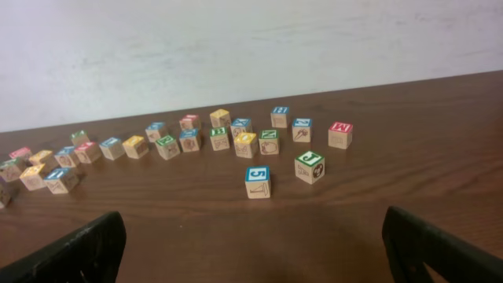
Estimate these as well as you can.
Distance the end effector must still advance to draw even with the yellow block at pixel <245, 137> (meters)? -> 0.306 m
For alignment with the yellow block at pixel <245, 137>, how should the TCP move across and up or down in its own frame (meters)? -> 0.008 m left, 0.097 m down
